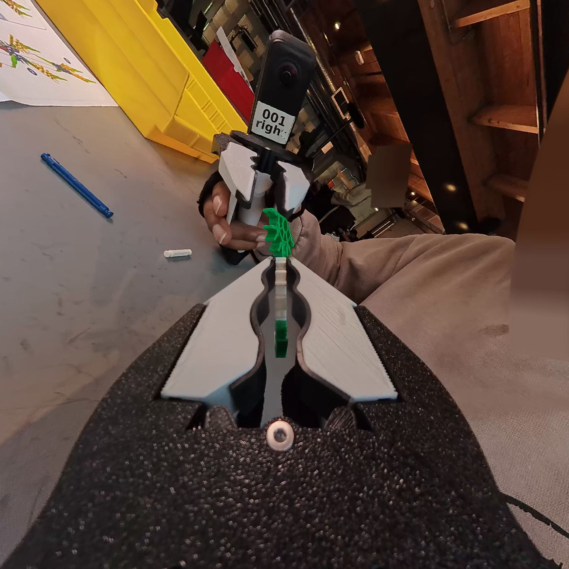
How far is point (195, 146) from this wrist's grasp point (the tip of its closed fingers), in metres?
0.333

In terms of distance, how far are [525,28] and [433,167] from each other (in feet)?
6.083

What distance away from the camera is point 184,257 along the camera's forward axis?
0.793ft

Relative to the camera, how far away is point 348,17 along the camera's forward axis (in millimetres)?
4565

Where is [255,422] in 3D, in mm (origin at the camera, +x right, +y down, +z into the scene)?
(-23, 109, 188)

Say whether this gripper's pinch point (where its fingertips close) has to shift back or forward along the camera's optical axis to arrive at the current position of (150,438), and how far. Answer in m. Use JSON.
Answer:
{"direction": "back", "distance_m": 0.098}

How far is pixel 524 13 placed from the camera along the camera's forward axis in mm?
2547

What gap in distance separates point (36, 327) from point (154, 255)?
0.103 meters

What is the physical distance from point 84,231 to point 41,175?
48mm

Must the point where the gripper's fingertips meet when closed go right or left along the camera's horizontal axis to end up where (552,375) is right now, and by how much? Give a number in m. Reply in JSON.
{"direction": "right", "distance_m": 0.230}

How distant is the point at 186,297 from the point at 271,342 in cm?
11.1

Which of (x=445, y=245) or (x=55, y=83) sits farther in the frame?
(x=445, y=245)

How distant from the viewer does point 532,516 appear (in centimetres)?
16.0

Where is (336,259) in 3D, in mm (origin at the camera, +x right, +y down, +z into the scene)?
(95, -45, 434)

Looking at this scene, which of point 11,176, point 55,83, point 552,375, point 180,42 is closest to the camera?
point 11,176

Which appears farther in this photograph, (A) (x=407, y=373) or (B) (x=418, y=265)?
(B) (x=418, y=265)

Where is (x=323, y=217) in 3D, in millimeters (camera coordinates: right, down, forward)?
(715, -1228, 4347)

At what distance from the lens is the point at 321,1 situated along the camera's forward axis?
4.760 meters

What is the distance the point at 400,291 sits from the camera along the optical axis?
0.350 m

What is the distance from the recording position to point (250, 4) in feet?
15.681

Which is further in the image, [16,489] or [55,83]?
[55,83]

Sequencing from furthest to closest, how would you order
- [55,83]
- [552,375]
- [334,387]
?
1. [55,83]
2. [552,375]
3. [334,387]

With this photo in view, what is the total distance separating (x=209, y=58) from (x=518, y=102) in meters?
4.327

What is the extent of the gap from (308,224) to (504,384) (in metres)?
0.289

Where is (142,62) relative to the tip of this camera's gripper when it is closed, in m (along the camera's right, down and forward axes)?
(-0.172, -0.254, 0.136)

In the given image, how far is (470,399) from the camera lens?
217 mm

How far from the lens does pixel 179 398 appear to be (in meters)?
0.063
